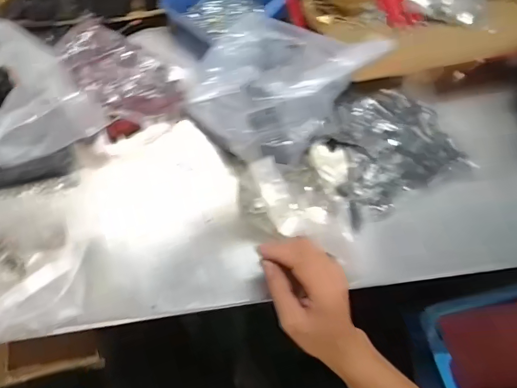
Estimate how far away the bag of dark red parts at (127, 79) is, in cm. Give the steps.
Opposite edges: (85, 16), (151, 124)
Real size ~ 15.4 cm
Size in pixels = sqrt((151 - 85)**2 + (124 - 16)**2) = 127 px
Focal length ~ 400 px
Depth = focal length * real size / size in pixels = 400 * 15.4 / 127 = 48.5 cm
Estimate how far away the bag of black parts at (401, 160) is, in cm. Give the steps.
Opposite edges: (330, 143), (455, 143)
Real size ~ 14.8 cm
Size in pixels = 455 - 330 = 125 px
Depth = focal length * real size / size in pixels = 400 * 14.8 / 125 = 47.4 cm
